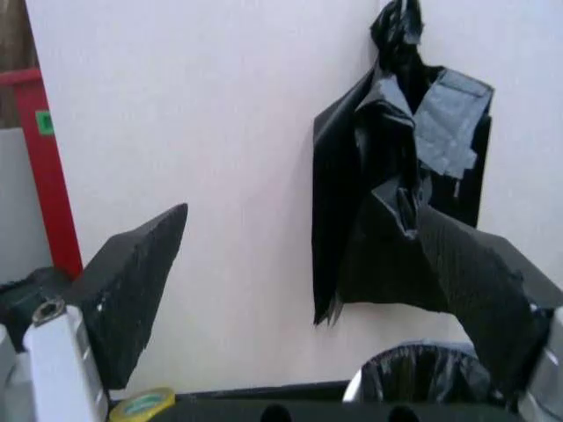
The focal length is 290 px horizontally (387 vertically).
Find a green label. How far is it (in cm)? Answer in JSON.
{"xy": [41, 116], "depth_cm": 60.8}
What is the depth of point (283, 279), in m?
0.564
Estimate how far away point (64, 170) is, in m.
0.509
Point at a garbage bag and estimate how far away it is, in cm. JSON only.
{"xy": [401, 142], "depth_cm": 39.5}
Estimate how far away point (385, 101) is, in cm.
38.4
